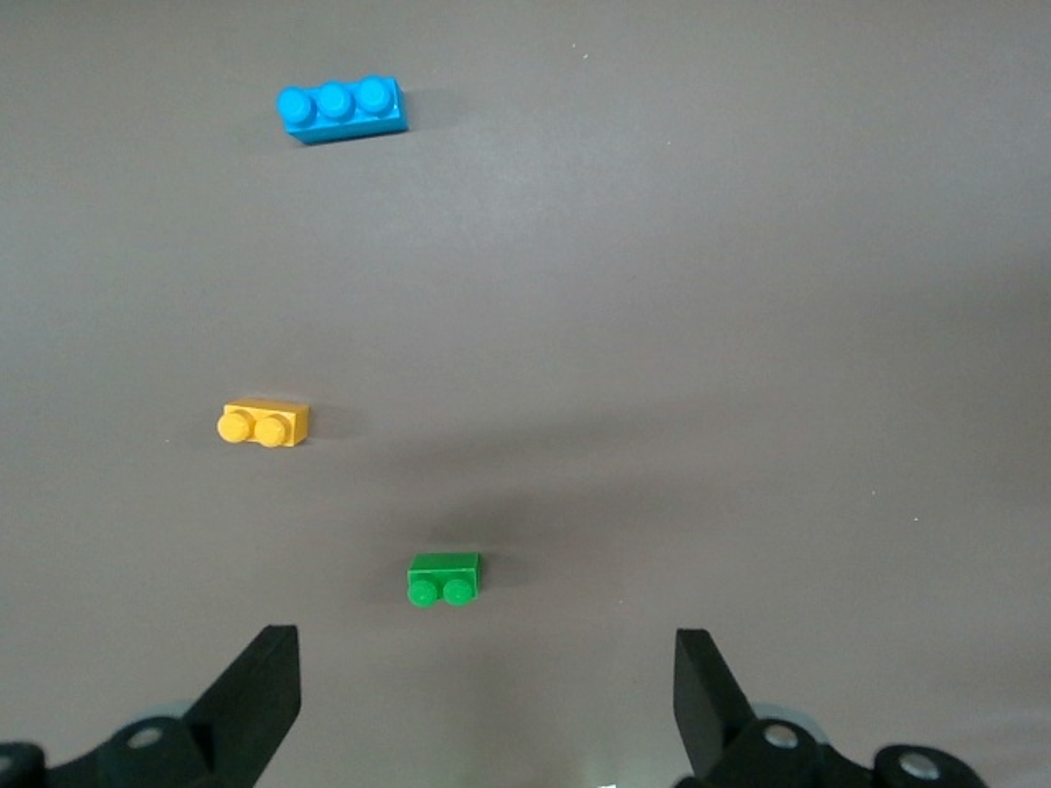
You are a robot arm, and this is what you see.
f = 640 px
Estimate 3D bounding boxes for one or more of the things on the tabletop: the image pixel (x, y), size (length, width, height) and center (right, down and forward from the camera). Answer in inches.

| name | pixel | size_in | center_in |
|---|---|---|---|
| blue toy brick | [371, 105] | [3.8, 1.5, 1.9] | [-5.8, -9.2, 20.8] |
| yellow toy brick | [270, 424] | [2.7, 1.2, 2.0] | [-9.1, 0.9, 22.5] |
| green toy brick | [455, 578] | [2.5, 1.3, 1.9] | [-3.0, 6.8, 23.5] |

